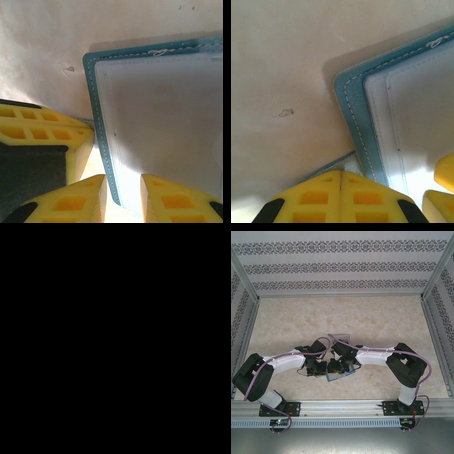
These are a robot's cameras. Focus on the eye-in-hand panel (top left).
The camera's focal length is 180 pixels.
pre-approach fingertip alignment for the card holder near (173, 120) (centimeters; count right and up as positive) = (+2, +4)
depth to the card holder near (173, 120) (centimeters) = 8
